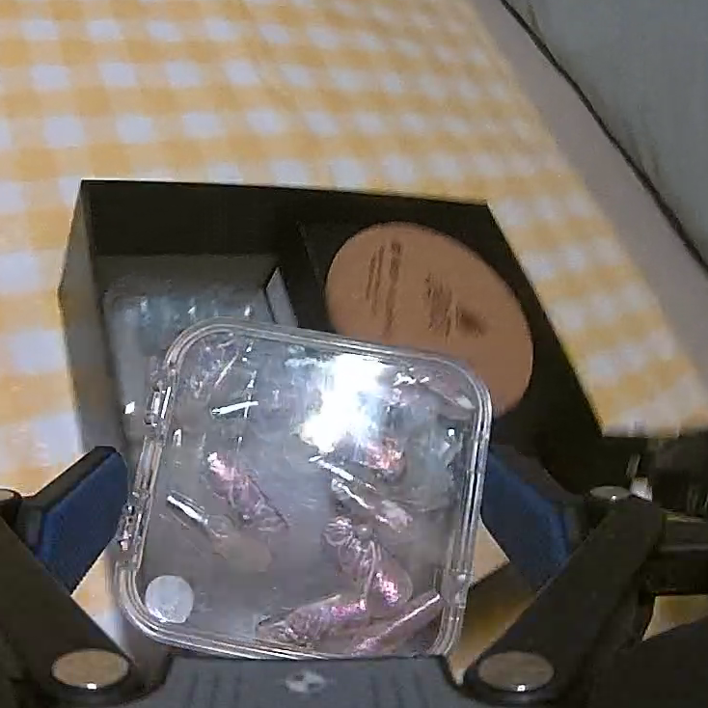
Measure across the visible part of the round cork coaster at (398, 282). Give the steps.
Physical size: about 9.7 cm
Edges: (335, 254), (533, 356)
Size in pixels = sqrt((533 - 335)^2 + (356 - 254)^2) = 223 px
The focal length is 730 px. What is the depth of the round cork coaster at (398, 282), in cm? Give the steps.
Depth = focal length * physical size / size in pixels = 730 * 9.7 / 223 = 31.8 cm
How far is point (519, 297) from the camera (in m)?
0.322
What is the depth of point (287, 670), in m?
0.062
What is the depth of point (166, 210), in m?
0.278
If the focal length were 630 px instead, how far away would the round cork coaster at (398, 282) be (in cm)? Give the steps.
Depth = focal length * physical size / size in pixels = 630 * 9.7 / 223 = 27.4 cm
